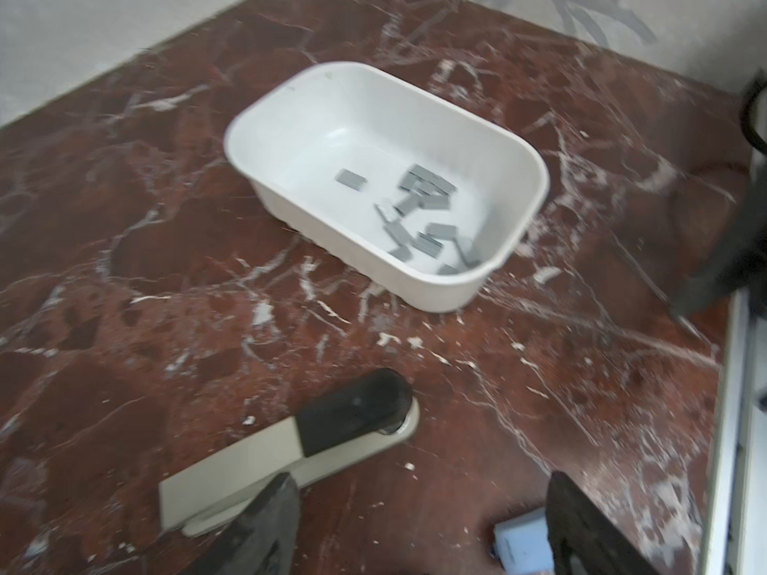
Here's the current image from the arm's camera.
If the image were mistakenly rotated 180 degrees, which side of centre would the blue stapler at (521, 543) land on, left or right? Left.
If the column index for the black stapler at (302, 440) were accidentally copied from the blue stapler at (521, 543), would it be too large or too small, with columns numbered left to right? Too large.
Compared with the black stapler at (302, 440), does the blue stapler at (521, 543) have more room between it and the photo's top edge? Yes.
